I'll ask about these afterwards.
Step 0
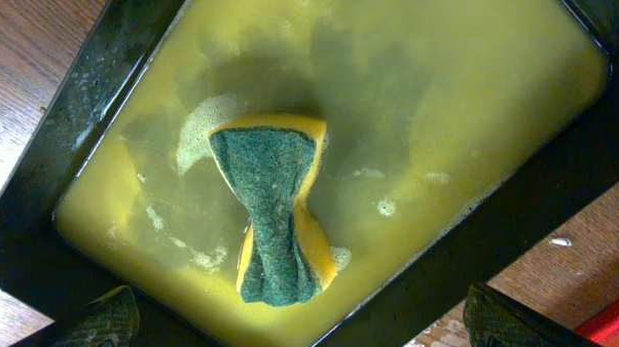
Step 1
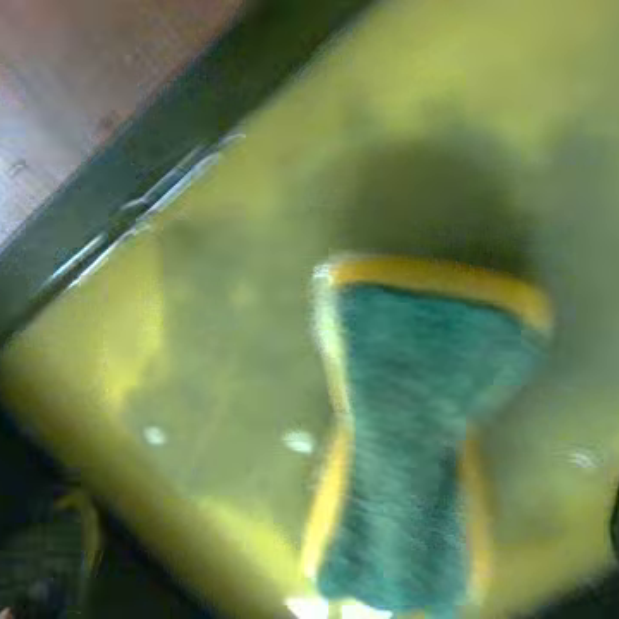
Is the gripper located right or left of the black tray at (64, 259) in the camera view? right
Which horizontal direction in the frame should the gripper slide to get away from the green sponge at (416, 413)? left
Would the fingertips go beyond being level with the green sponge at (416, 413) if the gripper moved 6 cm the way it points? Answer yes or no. yes
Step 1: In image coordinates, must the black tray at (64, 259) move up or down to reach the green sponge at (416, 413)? down
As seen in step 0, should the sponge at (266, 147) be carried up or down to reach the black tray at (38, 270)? down
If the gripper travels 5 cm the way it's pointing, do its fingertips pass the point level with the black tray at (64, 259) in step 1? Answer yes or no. no
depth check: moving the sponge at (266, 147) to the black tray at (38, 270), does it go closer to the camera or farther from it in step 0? farther
